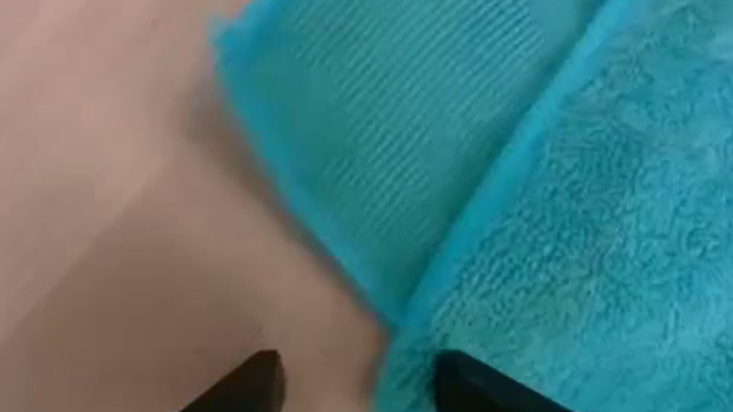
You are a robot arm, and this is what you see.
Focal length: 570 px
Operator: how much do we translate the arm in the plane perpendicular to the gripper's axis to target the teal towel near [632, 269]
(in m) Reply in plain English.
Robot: 0.068 metres right and 0.014 metres up should do it.
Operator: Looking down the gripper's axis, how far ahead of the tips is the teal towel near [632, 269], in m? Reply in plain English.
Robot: About 0.028 metres.
